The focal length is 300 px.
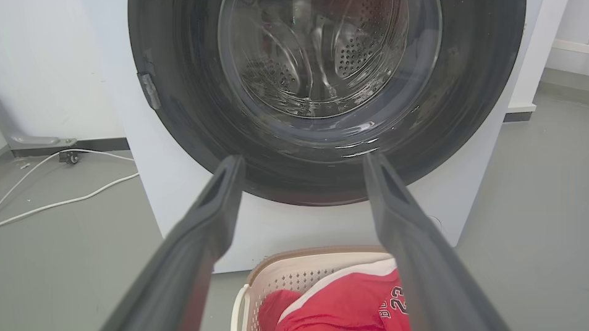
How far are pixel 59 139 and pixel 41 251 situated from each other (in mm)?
472

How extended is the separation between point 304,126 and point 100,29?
0.993 ft

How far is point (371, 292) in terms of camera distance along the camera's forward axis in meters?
0.501

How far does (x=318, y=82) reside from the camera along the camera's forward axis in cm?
47.4

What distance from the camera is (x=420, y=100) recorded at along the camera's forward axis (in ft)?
1.445

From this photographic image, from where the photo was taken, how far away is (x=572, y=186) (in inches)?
33.69

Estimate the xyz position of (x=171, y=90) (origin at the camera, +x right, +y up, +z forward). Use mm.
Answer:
(-157, 96, 393)

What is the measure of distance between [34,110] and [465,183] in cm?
130.0

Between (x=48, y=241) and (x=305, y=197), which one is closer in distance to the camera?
(x=305, y=197)

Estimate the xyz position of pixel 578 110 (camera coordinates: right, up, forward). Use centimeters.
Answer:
(128.5, 24.3, 123.3)

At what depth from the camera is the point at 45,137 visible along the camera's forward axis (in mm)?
1088

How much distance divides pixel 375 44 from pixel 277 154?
0.225 m

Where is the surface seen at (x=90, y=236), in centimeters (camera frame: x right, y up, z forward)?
(-52.0, -18.0, 81.6)

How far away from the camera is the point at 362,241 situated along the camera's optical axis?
63.4cm

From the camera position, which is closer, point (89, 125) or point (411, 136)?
point (411, 136)

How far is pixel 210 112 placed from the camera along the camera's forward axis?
422 mm

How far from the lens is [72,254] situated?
77.3 centimetres

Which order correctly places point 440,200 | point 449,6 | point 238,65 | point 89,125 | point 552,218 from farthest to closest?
point 89,125, point 552,218, point 440,200, point 238,65, point 449,6

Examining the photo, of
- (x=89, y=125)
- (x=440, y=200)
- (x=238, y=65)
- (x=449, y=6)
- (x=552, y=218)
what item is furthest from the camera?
(x=89, y=125)

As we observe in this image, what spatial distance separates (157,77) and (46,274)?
0.636 meters

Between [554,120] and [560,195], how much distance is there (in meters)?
0.551

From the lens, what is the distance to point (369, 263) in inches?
21.00

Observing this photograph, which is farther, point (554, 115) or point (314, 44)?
point (554, 115)
